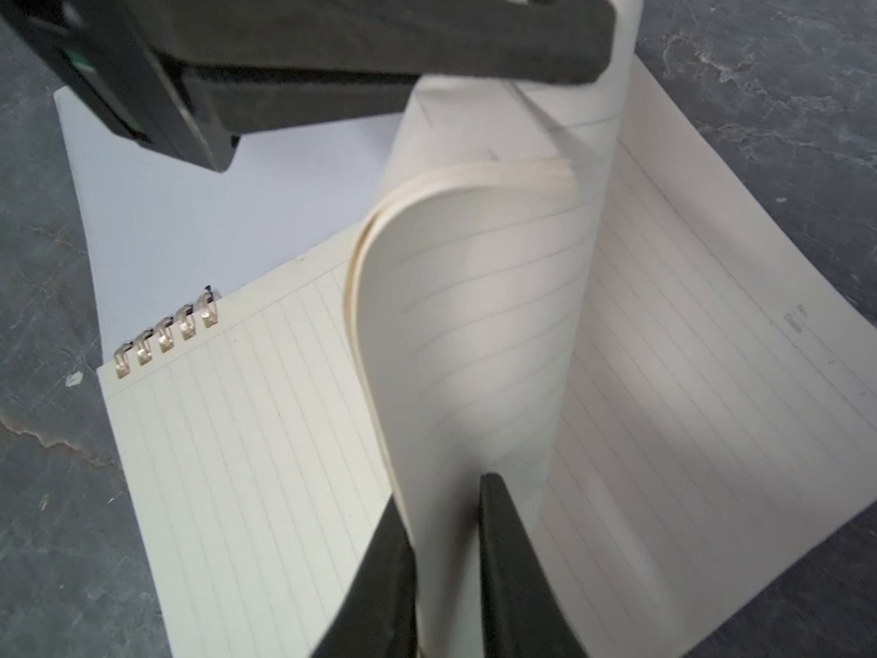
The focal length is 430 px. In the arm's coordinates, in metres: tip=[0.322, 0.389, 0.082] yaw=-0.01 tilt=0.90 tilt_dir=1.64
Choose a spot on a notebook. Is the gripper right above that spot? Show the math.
Notebook: pixel (622, 351)
Going straight down, the gripper lands at: (451, 516)
Offset right in the image ≈ 0.060 m
Offset up in the image ≈ 0.051 m
Image right, in the arm's axes = (cos(yaw), sin(yaw)) = (cos(-0.01), sin(-0.01)) = (1.000, -0.010)
Image up, in the arm's axes = (-sin(yaw), cos(yaw)) = (0.010, 1.000)
Move = offset right · image right + offset up · image up = 0.060 · (1.000, -0.010) + 0.051 · (0.010, 1.000) = (0.061, 0.050) m
Goal = tip + move = (0.322, 0.389) + (0.061, 0.050) = (0.383, 0.439) m
Distance to move = √(0.061² + 0.050²) = 0.079 m
Lined up (within 0.02 m)? 0.079 ≥ 0.02, so no
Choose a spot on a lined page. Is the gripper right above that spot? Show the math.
Lined page: pixel (239, 420)
Going straight down, the gripper lands at: (451, 516)
Offset right in the image ≈ -0.094 m
Offset up in the image ≈ 0.027 m
Image right, in the arm's axes = (cos(yaw), sin(yaw)) = (cos(-0.01), sin(-0.01)) = (1.000, -0.010)
Image up, in the arm's axes = (-sin(yaw), cos(yaw)) = (0.010, 1.000)
Move = offset right · image right + offset up · image up = -0.094 · (1.000, -0.010) + 0.027 · (0.010, 1.000) = (-0.094, 0.028) m
Goal = tip + move = (0.322, 0.389) + (-0.094, 0.028) = (0.228, 0.417) m
Distance to move = √((-0.094)² + 0.028²) = 0.098 m
Lined up (within 0.02 m)? 0.098 ≥ 0.02, so no
